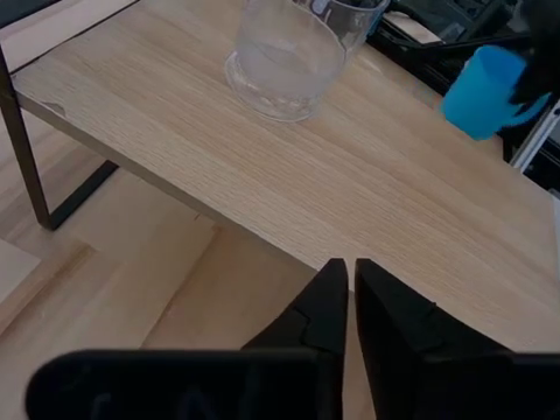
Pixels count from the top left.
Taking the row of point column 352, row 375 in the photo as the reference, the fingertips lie above it.
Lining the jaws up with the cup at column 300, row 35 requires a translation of 2.0 centimeters to the left and 7.7 centimeters up.
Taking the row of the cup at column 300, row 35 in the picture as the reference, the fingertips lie below it.
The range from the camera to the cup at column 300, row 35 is 20.6 centimeters.
